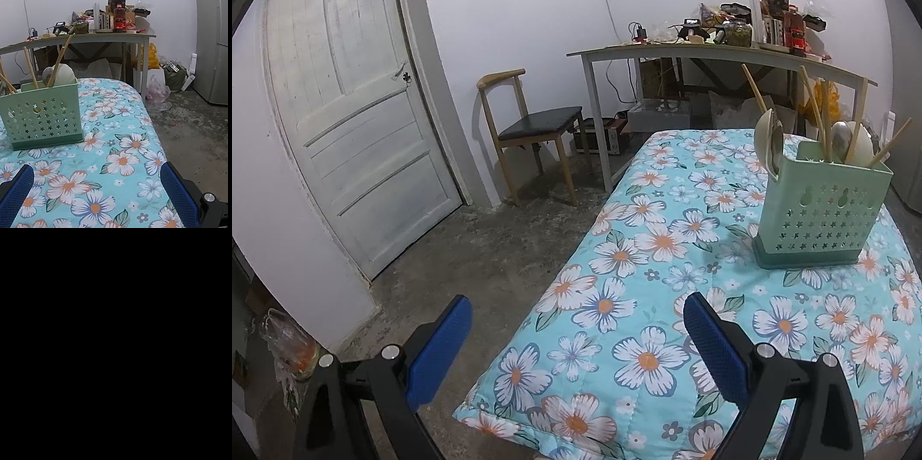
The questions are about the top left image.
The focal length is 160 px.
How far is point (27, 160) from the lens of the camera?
28.6cm

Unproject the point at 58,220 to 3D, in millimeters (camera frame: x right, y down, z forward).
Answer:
(-80, 163, 188)

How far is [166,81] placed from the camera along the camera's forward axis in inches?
72.11

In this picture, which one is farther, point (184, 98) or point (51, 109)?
point (184, 98)

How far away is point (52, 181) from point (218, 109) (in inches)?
77.71

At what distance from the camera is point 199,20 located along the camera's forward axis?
1684mm

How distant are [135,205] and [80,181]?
0.107 m

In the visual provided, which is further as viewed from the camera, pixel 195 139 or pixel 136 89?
pixel 136 89

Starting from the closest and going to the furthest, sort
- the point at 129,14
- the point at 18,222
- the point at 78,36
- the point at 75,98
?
the point at 18,222
the point at 75,98
the point at 78,36
the point at 129,14

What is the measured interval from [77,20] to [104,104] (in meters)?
0.992

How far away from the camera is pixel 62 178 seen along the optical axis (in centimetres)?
26.0

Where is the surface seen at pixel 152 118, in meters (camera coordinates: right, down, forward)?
(0.359, 0.034, 1.421)

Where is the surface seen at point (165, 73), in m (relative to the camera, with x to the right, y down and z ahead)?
(0.632, -0.497, 1.813)

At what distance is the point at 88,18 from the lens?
153.5 centimetres

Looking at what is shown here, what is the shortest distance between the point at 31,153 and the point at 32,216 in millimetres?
156

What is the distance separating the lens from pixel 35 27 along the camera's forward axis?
1941mm

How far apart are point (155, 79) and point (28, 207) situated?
5.261 feet

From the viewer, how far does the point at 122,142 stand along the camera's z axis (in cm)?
35.3

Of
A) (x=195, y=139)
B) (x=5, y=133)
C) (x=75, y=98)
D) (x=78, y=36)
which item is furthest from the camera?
(x=195, y=139)

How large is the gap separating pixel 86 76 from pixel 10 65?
1157 mm

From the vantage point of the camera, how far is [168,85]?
6.149 feet

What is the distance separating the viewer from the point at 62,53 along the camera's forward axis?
1.046ft
